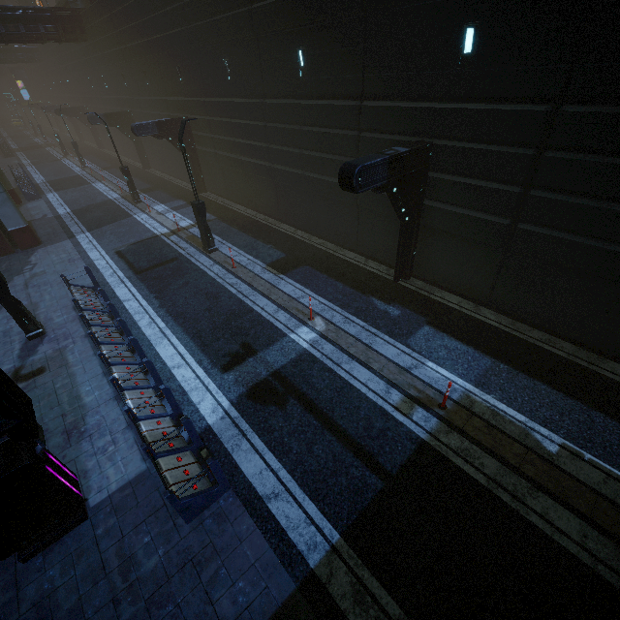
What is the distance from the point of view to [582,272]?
8414 millimetres

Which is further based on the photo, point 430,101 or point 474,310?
point 474,310

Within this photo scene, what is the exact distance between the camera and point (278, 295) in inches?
478

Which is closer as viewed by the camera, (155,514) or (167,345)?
(155,514)

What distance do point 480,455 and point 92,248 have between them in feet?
64.2

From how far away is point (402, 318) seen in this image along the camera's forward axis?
35.0 ft

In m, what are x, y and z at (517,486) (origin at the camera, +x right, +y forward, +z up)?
(4.24, 6.32, -3.61)

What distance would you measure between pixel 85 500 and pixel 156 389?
2.76 metres

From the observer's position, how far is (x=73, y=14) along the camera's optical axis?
28094 millimetres

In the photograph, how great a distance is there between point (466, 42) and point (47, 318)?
643 inches

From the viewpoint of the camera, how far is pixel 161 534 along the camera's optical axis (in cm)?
605

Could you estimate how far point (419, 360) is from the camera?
29.9 ft

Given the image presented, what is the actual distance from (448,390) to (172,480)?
249 inches

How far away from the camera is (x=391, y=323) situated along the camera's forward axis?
34.5ft

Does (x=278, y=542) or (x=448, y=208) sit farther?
(x=448, y=208)

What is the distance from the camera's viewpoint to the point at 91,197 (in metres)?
24.5

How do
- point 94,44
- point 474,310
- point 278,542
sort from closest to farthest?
point 278,542
point 474,310
point 94,44

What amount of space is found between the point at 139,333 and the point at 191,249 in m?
6.44

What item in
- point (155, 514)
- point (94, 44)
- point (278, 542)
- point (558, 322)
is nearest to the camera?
point (278, 542)

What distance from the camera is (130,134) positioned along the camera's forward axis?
2883 cm

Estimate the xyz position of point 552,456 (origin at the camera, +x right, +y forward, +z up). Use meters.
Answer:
(5.30, 6.77, -3.20)

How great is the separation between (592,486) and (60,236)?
25.1m

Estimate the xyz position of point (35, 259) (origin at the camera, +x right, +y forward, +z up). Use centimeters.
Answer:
(-1431, 1616, 265)
